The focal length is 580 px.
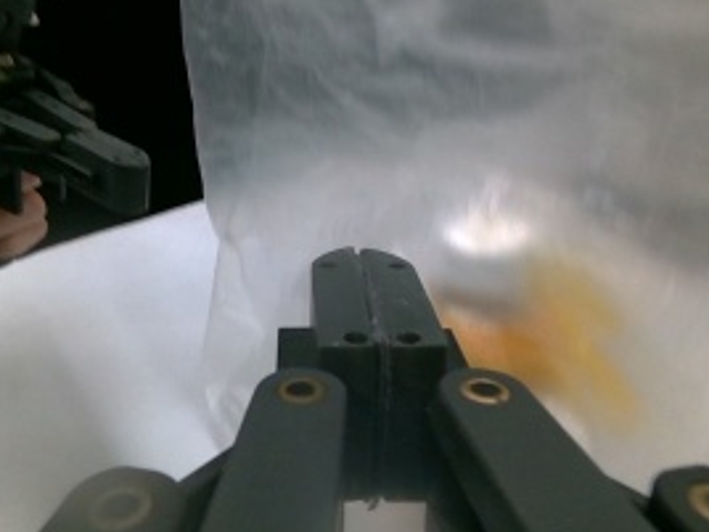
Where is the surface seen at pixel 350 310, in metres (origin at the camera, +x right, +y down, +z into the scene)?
(-0.001, 0.007, 0.091)

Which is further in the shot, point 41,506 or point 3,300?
point 3,300

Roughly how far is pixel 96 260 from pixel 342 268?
45.7 centimetres

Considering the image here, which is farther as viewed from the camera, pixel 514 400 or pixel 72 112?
pixel 72 112

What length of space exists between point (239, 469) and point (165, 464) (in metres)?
0.294

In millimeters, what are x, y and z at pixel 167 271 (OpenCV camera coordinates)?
(-162, 5, 489)

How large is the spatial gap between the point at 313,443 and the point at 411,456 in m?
0.025

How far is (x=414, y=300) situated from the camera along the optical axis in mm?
95

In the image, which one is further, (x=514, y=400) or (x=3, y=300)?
(x=3, y=300)

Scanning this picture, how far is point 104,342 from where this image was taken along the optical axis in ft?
1.352

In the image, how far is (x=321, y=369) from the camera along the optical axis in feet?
0.268

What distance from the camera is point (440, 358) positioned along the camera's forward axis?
0.081 meters

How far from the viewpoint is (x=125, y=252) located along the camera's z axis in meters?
0.518

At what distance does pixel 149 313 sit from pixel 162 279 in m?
0.047

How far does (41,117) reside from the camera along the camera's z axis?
0.263 m

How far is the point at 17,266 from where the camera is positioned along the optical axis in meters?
0.508

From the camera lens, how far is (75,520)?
0.168 ft

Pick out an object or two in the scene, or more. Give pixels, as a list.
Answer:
- bag (570, 144)
